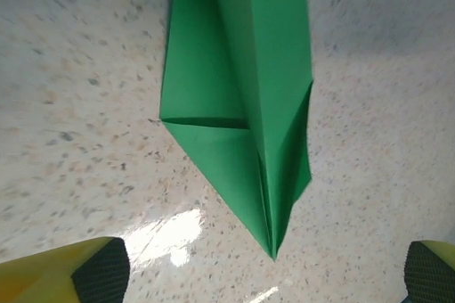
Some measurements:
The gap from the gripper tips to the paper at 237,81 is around 0.122m.
